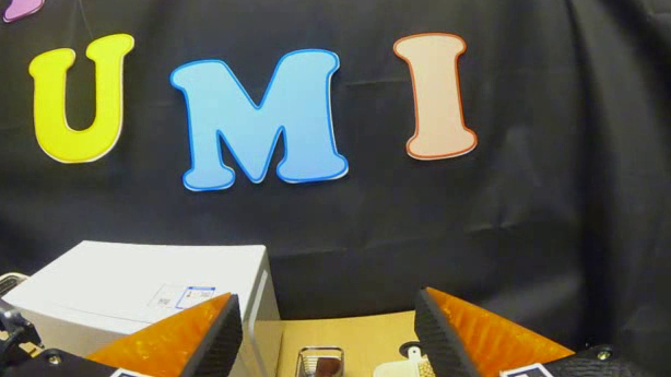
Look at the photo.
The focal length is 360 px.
[INFO] depth order the point at <352, 56> vs the point at <134, 352> - farther: The point at <352, 56>
[INFO] depth of the point at <426, 236>: 30.0 in
[INFO] nearer to lens (the point at <132, 35> / the point at <252, 375>): The point at <252, 375>
[INFO] the point at <584, 54> z-depth: 24.0 in
[INFO] the point at <82, 142> observed depth: 25.1 in
[INFO] the point at <134, 352> distance from the point at <252, 375>: 15.9 in
[INFO] Euclidean the point at <584, 54>–the point at <132, 35>: 41.2 in
